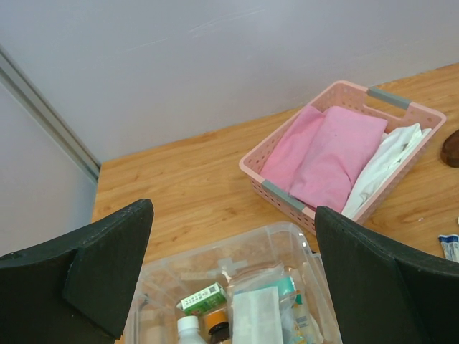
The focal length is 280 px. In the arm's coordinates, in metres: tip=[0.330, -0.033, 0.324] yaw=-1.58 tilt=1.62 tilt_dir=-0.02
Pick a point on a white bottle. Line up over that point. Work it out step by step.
White bottle: pixel (188, 324)
Where the gripper would land: (277, 329)
Gap right in the image ≈ -0.118 m
Gap up in the image ≈ 0.017 m
Image right, in the arm's axes = (cos(yaw), sin(yaw)) = (cos(-1.58), sin(-1.58)) = (-0.009, -1.000)
Image up, in the arm's axes = (-sin(yaw), cos(yaw)) = (1.000, -0.009)
Move = gap right * image right + gap up * image up = -0.118 * (-0.009, -1.000) + 0.017 * (1.000, -0.009) = (0.018, 0.118) m
New position = tip + move = (0.330, -0.033) + (0.018, 0.118) = (0.348, 0.085) m
Distance to move = sqrt(0.018^2 + 0.118^2) = 0.119 m
Already lined up (within 0.02 m)? 0.119 >= 0.02, so no
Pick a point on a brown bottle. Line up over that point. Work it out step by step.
Brown bottle: pixel (216, 320)
Where the gripper would land: (277, 329)
Gap right in the image ≈ -0.082 m
Gap up in the image ≈ 0.020 m
Image right, in the arm's axes = (cos(yaw), sin(yaw)) = (cos(-1.58), sin(-1.58)) = (-0.009, -1.000)
Image up, in the arm's axes = (-sin(yaw), cos(yaw)) = (1.000, -0.009)
Move = gap right * image right + gap up * image up = -0.082 * (-0.009, -1.000) + 0.020 * (1.000, -0.009) = (0.021, 0.082) m
New position = tip + move = (0.330, -0.033) + (0.021, 0.082) = (0.351, 0.049) m
Distance to move = sqrt(0.021^2 + 0.082^2) = 0.085 m
Already lined up (within 0.02 m)? 0.085 >= 0.02, so no
